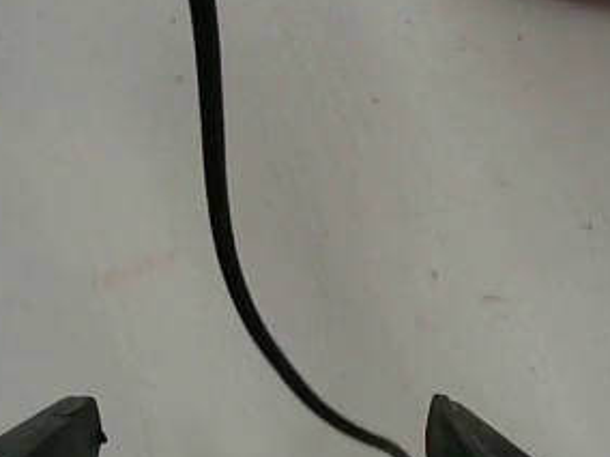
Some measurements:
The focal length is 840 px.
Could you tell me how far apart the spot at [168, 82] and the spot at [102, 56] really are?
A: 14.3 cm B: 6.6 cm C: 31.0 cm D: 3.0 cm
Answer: D
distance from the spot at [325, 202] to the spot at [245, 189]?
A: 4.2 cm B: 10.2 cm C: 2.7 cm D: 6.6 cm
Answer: C
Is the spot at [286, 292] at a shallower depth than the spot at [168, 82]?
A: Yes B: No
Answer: A
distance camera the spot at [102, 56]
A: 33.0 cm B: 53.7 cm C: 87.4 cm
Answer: A
